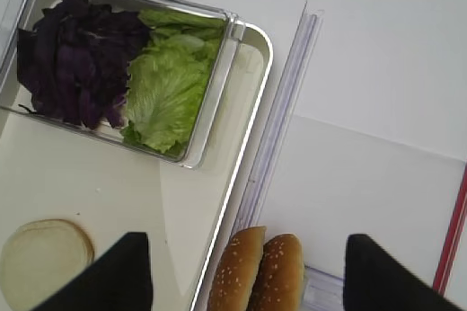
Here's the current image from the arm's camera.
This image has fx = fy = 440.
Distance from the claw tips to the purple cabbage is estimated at 329 millimetres.
